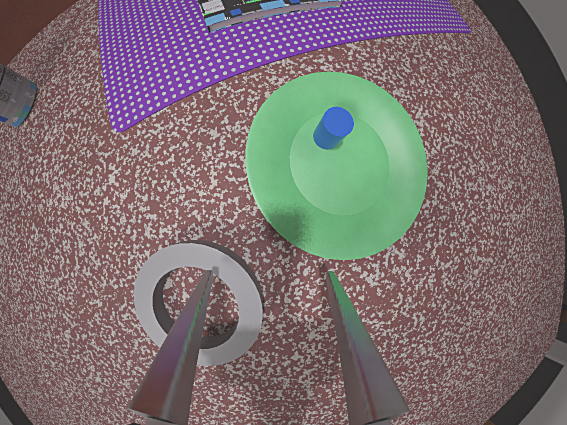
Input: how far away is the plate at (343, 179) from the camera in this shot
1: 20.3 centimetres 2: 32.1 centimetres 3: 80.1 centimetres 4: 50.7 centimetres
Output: 1
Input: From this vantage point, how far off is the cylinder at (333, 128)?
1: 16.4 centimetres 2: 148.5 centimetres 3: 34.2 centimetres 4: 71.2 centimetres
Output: 1
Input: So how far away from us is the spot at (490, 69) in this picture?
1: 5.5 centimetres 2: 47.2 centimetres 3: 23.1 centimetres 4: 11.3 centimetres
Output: 3
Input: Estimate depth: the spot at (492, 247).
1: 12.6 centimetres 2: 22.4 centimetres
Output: 2
